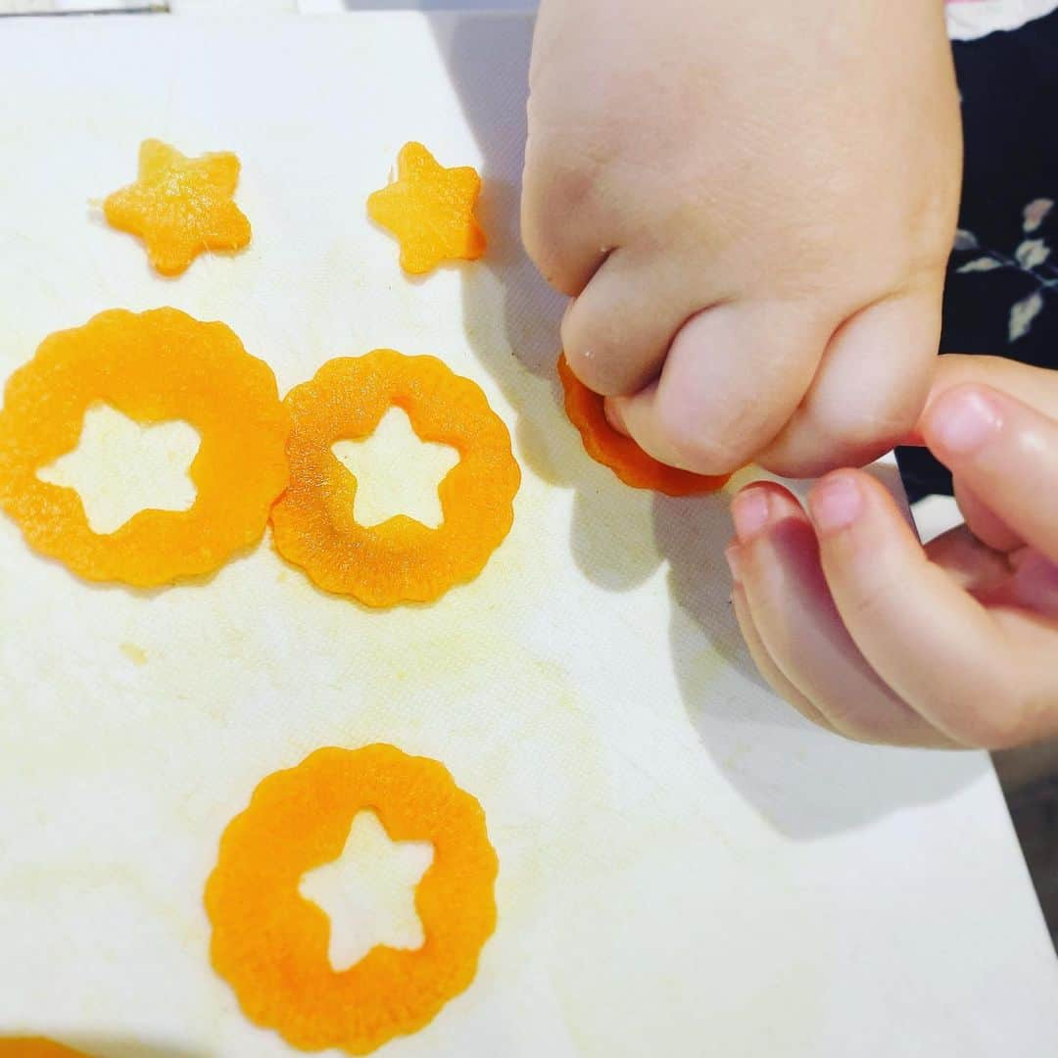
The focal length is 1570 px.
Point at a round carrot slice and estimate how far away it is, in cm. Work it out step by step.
Pixel: (399, 538)
Edge pixels: (384, 605), (401, 356)
Span in the image = sqrt((401 - 384)^2 + (605 - 356)^2) = 250 px
Physical span: about 3.6 cm
Distance = focal length * physical span / span in the image = 1570 * 3.6 / 250 = 22.6 cm
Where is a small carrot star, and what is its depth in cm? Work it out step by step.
Pixel: (180, 206)
Edge pixels: (107, 198), (245, 215)
Span in the image = sqrt((245 - 107)^2 + (215 - 198)^2) = 139 px
Physical span: about 2.0 cm
Distance = focal length * physical span / span in the image = 1570 * 2.0 / 139 = 22.6 cm
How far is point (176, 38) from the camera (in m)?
0.238
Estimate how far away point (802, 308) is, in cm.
19.7
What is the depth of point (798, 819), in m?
0.227
